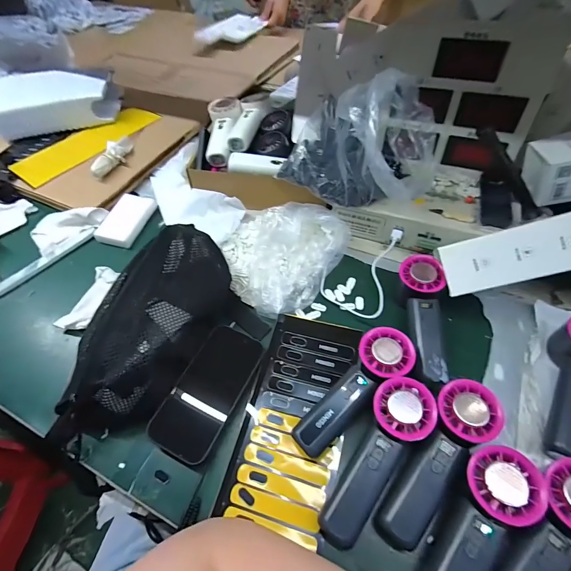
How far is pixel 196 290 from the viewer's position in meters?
0.452

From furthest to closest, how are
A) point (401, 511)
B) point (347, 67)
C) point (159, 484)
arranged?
point (347, 67), point (159, 484), point (401, 511)

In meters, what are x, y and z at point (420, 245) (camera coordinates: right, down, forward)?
(0.197, -0.058, 0.483)

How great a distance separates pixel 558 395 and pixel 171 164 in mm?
685

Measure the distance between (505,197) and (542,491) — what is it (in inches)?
14.09

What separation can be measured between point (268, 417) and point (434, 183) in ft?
1.345

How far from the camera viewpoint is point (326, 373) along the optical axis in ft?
1.308

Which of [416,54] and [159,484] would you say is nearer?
[159,484]

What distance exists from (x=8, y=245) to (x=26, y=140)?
301 mm

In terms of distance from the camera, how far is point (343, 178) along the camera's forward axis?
47.1 centimetres

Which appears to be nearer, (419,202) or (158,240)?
(158,240)

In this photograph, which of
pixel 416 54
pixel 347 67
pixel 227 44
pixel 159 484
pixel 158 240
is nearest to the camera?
pixel 159 484

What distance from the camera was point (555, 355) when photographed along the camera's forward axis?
38.5 cm

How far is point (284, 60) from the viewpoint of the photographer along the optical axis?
3.021 feet

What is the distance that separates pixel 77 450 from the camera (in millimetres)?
360

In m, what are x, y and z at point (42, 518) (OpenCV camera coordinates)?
(-0.636, 0.609, 0.868)

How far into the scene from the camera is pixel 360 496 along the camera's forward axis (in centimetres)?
29.8

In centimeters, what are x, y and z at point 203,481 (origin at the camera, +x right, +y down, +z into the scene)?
(-8.5, 20.3, 34.4)

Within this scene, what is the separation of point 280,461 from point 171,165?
0.557 metres

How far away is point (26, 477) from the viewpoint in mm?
836

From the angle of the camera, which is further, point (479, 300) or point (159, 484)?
point (479, 300)

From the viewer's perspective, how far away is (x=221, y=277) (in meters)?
0.448

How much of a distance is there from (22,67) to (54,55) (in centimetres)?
9.1
